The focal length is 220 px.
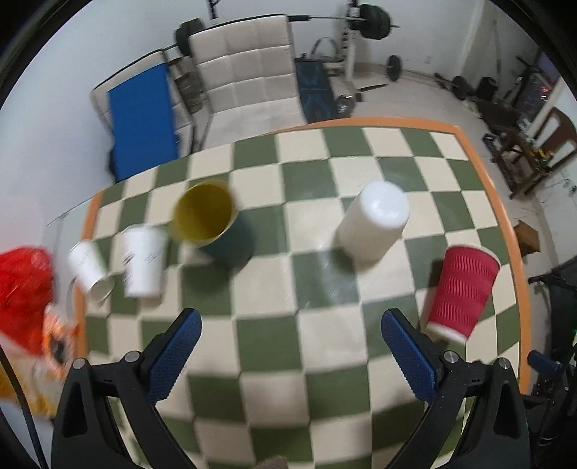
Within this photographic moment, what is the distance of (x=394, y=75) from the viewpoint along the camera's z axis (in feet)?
4.821

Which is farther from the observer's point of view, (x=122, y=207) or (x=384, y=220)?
(x=122, y=207)

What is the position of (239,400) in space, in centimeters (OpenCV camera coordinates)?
(-6.3, 19.6, 22.4)

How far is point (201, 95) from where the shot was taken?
4.852ft

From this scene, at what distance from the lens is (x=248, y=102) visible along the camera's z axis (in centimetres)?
81.8

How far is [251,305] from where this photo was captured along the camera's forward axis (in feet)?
0.870

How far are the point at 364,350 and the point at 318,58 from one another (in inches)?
82.38

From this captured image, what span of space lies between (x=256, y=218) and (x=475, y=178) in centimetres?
42.4

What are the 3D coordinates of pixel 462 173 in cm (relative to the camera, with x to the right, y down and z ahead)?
(33.3, -13.7, 31.4)

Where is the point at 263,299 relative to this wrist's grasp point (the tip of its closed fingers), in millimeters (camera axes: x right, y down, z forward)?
(-33, 33, 137)

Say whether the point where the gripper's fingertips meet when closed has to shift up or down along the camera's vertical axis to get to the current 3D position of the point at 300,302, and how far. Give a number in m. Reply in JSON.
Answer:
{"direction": "down", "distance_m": 0.035}

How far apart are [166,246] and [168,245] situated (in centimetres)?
2.9

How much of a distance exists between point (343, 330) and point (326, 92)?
1.466m

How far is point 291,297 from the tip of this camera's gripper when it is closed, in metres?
0.139

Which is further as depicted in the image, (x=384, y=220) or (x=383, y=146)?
(x=383, y=146)

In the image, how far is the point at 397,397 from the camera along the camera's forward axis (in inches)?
8.32

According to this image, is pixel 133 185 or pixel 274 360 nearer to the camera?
pixel 274 360

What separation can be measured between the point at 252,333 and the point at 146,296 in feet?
0.570

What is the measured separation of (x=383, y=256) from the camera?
0.902 ft

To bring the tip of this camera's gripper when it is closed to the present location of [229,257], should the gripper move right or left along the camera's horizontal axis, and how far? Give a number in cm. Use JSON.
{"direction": "left", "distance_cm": 6.8}

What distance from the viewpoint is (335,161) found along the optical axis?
0.330 m

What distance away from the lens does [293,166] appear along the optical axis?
330 mm

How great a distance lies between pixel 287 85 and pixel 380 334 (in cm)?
95.3

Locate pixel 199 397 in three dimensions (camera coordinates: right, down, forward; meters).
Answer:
(-0.120, 0.202, 0.226)

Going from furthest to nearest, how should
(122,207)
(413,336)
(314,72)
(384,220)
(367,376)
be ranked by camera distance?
(314,72) → (122,207) → (367,376) → (384,220) → (413,336)

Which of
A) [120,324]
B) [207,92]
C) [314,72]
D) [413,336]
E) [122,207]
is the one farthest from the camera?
[314,72]

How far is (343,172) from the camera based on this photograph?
32.2 cm
